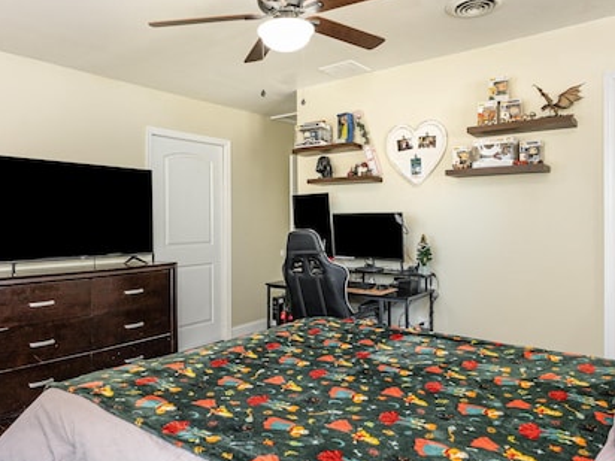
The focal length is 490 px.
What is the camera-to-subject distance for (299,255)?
3.38 meters

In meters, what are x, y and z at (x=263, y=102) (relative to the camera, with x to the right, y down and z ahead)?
(-0.46, -1.32, 4.96)

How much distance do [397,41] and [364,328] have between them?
2039mm

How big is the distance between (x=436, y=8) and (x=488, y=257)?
176 centimetres

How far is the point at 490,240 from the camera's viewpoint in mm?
3625

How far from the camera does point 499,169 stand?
3432 millimetres

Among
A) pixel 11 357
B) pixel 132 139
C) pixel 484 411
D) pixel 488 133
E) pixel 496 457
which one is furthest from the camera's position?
pixel 132 139

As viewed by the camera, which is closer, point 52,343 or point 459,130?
point 52,343

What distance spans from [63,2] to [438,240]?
9.80 feet

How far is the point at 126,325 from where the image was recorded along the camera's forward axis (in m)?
3.61

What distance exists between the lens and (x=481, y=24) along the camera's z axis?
10.3 ft

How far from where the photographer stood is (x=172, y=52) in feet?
11.4

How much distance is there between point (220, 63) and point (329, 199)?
1.51 meters

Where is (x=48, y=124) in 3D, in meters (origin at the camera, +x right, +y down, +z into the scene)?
(-1.99, -0.81, 3.63)

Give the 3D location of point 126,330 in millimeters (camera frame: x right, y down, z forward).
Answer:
(-1357, 744, 3607)

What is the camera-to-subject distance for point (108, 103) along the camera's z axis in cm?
403

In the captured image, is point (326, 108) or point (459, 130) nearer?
point (459, 130)

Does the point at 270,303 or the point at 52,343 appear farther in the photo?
the point at 270,303

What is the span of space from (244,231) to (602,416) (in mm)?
4228

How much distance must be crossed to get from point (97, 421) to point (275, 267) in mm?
4435

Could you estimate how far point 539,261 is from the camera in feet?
11.2

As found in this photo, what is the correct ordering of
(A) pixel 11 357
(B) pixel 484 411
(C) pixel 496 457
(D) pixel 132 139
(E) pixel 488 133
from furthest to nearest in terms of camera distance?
(D) pixel 132 139 > (E) pixel 488 133 > (A) pixel 11 357 > (B) pixel 484 411 > (C) pixel 496 457

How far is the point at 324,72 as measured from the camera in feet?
13.3
